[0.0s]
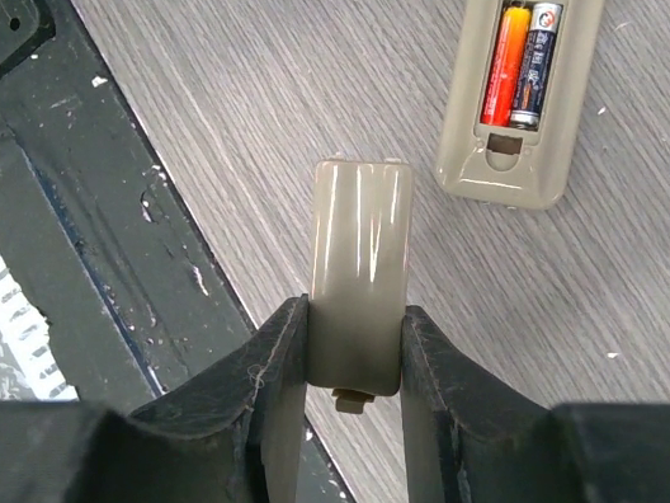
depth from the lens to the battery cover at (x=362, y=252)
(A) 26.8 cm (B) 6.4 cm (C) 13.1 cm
(C) 13.1 cm

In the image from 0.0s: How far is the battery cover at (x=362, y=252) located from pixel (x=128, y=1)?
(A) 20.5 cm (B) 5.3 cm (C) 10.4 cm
(A) 20.5 cm

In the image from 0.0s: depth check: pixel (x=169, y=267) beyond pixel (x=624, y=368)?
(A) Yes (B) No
(A) Yes

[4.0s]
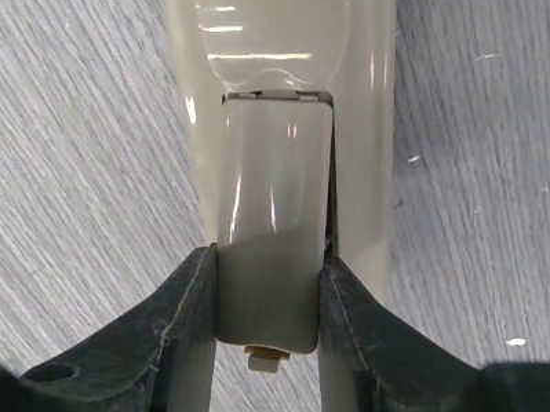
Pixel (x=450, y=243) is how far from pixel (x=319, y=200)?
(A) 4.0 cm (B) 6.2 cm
(B) 6.2 cm

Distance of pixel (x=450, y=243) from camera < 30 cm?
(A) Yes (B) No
(A) Yes

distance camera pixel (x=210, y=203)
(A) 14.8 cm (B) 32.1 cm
(A) 14.8 cm

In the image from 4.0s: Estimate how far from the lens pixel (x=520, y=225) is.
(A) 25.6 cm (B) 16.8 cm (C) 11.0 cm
(B) 16.8 cm

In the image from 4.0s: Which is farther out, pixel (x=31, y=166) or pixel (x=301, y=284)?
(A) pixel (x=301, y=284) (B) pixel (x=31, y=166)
(B) pixel (x=31, y=166)

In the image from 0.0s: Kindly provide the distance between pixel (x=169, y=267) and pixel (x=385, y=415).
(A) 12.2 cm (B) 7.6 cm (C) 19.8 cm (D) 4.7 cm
(A) 12.2 cm

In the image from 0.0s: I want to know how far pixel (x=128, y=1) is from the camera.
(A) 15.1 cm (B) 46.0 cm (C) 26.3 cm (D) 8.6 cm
(C) 26.3 cm

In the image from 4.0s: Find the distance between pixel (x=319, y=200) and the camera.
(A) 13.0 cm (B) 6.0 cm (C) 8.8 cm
(A) 13.0 cm

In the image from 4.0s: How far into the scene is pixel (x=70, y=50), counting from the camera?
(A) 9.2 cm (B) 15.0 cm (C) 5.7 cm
(B) 15.0 cm

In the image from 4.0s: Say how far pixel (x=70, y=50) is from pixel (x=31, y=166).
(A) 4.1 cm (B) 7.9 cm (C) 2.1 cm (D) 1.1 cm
(A) 4.1 cm

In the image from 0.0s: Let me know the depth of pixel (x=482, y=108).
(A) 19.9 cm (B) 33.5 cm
(A) 19.9 cm

